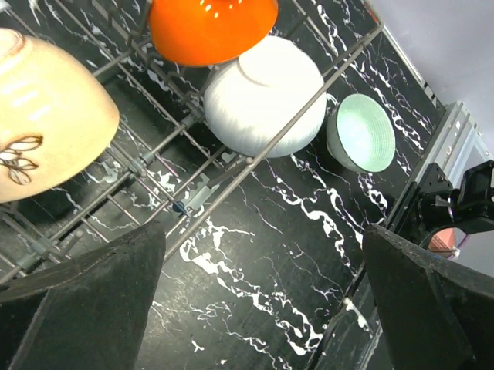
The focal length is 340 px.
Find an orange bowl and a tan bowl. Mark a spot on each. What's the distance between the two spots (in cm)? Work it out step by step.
Orange bowl: at (204, 30), depth ≈ 25.8 cm
Tan bowl: at (34, 113), depth ≈ 18.3 cm
Gap across the image ≈ 11.5 cm
Depth gap = 25.8 − 18.3 = 7.5 cm
Straight-line distance = √(gap across the image² + depth gap²) = √(11.5² + 7.5²) = 13.7 cm
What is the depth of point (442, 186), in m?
0.60
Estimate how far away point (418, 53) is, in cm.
66.5
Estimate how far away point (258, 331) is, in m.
0.38
